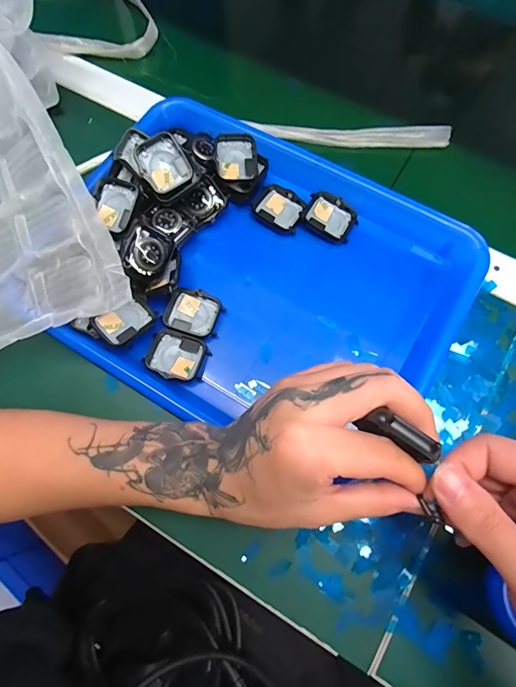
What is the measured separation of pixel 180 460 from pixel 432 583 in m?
0.202

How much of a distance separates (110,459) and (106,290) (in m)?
0.124

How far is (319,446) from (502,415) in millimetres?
208

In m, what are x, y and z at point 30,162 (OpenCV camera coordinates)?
(-0.173, -0.138, 0.285)

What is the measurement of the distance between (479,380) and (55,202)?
1.182 ft

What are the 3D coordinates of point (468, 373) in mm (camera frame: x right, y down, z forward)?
(171, 24, 304)

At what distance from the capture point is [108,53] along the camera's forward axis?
0.402 metres

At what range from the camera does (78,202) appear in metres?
0.273

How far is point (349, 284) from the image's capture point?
0.326m

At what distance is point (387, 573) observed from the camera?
267 millimetres

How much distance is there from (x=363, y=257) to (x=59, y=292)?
25.2 cm

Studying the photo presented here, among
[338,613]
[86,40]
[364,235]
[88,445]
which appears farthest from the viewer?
[86,40]

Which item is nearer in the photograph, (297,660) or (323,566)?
(323,566)

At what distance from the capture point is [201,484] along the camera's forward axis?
20.9 centimetres

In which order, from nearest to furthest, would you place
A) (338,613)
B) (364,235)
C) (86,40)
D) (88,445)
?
(88,445) < (338,613) < (364,235) < (86,40)

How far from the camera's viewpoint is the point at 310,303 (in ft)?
1.056

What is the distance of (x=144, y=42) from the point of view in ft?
1.312

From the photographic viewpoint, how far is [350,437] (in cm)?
17.2

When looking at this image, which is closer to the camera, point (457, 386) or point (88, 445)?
point (88, 445)

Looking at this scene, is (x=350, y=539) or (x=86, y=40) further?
(x=86, y=40)

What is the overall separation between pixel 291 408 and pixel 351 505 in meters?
0.062

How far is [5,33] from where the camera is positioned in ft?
1.031

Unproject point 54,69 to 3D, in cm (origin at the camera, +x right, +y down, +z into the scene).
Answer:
(-19.4, -26.1, 35.7)
